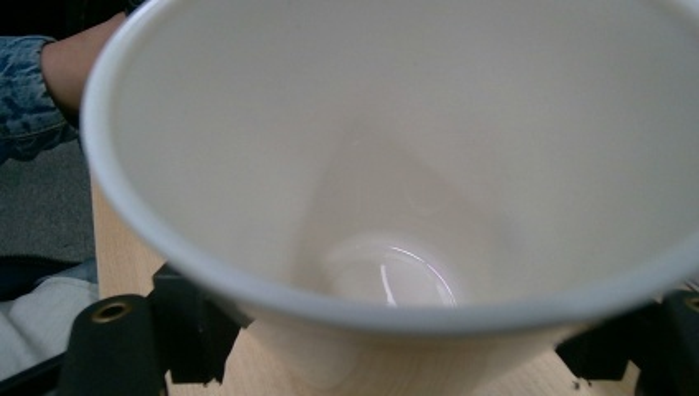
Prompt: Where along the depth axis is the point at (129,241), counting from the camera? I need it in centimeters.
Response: It's 22.5 cm away.

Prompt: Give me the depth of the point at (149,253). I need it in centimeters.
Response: About 21.9 cm from the camera.

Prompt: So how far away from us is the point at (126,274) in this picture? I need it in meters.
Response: 0.212 m from the camera.

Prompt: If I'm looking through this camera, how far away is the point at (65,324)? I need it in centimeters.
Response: Around 25.5 cm.

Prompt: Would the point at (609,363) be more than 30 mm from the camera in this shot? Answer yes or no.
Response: Yes.

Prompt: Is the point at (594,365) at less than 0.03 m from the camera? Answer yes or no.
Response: No.

